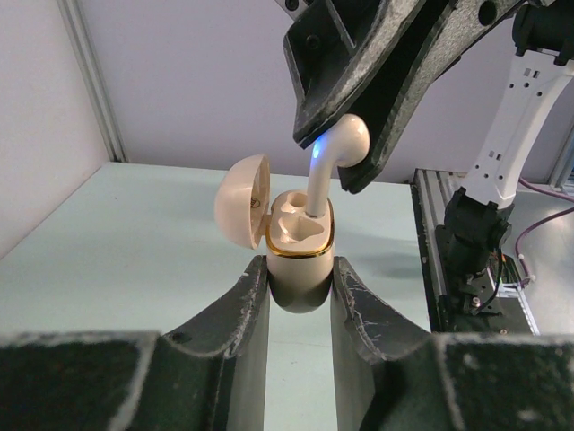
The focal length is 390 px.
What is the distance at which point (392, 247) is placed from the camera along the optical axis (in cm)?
67.5

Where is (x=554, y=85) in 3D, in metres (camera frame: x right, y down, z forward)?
(0.303, -0.147, 0.417)

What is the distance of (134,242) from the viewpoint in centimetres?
70.1

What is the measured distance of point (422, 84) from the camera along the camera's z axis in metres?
0.12

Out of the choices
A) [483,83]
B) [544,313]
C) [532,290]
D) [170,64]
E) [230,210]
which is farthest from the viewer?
[170,64]

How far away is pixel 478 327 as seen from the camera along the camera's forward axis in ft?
1.72

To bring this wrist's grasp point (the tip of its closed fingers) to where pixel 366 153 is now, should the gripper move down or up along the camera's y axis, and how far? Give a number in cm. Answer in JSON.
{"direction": "up", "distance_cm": 3.8}

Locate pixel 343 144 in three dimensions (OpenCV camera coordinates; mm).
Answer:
(16, -20, 108)

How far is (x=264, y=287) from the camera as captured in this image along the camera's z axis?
0.12 m

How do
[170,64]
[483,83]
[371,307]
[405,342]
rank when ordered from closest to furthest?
1. [405,342]
2. [371,307]
3. [483,83]
4. [170,64]

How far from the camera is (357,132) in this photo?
10.8 centimetres

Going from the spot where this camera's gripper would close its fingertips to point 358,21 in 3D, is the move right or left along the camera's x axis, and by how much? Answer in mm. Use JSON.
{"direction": "right", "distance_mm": 19}

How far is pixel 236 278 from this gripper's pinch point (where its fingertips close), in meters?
0.49

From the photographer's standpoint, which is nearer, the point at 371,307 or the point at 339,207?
the point at 371,307

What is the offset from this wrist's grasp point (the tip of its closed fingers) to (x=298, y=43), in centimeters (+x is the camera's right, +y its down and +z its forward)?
(-0.2, -9.1, 1.1)

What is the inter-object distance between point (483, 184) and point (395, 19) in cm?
45.8

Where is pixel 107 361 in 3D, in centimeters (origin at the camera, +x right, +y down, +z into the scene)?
(-1.6, 1.3, 3.5)

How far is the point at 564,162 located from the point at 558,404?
951mm

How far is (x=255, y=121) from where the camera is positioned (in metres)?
0.88

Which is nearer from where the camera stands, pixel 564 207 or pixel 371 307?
pixel 371 307

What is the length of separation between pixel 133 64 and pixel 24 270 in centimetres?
46.9

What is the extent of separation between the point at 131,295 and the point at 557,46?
2.134 ft

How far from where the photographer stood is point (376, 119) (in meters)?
0.12

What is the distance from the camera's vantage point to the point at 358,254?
0.66 meters

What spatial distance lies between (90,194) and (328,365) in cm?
89.7

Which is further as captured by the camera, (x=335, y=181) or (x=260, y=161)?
(x=335, y=181)

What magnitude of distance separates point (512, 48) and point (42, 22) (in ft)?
2.87
